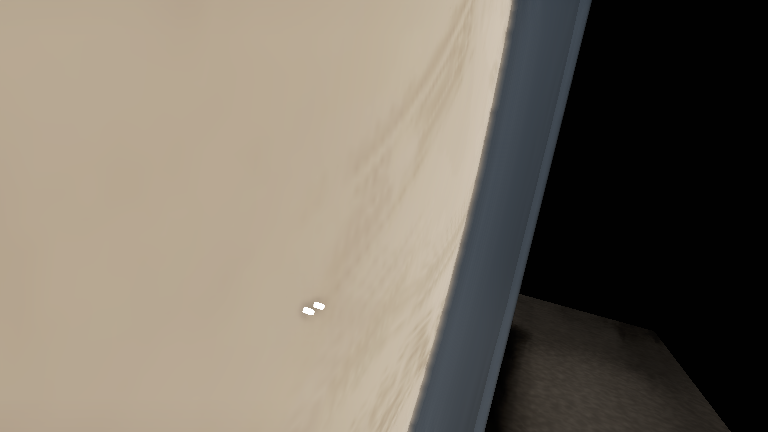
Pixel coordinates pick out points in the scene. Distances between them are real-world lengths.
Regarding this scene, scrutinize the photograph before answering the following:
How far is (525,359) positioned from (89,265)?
3.379 metres

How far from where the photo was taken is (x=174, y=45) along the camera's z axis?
0.664 feet

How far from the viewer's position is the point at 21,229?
0.160 metres

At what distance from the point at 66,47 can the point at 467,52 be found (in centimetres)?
65.3

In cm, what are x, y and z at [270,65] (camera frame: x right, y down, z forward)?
(-6.5, -8.6, 26.9)

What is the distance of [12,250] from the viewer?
0.522 feet

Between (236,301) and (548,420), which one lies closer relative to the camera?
(236,301)

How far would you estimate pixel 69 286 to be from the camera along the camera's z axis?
18.2 cm

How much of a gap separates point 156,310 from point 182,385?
5.8 cm

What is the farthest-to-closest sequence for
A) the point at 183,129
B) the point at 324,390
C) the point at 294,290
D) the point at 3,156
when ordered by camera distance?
the point at 324,390, the point at 294,290, the point at 183,129, the point at 3,156

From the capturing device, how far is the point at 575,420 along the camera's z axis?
250.6cm

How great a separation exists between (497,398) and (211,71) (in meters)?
2.676

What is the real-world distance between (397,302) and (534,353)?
9.940 feet

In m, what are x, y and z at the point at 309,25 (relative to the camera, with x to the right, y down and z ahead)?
(-0.047, -0.121, 0.297)

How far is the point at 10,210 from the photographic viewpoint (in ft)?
0.510

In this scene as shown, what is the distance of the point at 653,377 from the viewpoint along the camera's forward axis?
339.8cm

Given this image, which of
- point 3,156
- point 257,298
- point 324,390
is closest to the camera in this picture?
point 3,156

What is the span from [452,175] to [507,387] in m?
2.250

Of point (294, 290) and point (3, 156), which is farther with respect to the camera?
point (294, 290)

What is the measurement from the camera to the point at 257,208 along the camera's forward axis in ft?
0.953

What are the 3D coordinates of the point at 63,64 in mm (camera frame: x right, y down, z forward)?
(-110, -52, 160)

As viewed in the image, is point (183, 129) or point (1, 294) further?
point (183, 129)

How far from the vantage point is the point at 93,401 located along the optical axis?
0.676 ft
